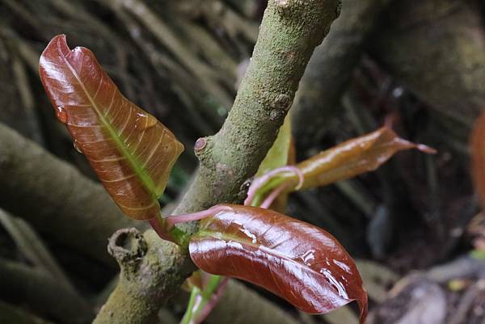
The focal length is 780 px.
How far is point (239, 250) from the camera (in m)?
0.272
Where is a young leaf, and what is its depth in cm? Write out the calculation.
Position in the image: (110, 128)
Opposite edges: (48, 44), (158, 211)
Size in pixels = √((158 - 48)² + (211 - 44)²) = 200 px
Physical size ≈ 6.9 cm
Distance from the camera = focal length · physical size / size in pixels = 780 · 6.9 / 200 = 26.9 cm
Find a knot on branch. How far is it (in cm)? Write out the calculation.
Position in the image: (127, 247)
Opposite edges: (126, 229), (129, 267)
Size in pixels = √((129 - 126)² + (267 - 229)²) = 38 px
Physical size ≈ 1.6 cm
Distance from the camera = focal length · physical size / size in pixels = 780 · 1.6 / 38 = 32.8 cm
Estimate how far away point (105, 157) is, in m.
0.271
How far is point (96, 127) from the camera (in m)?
0.267
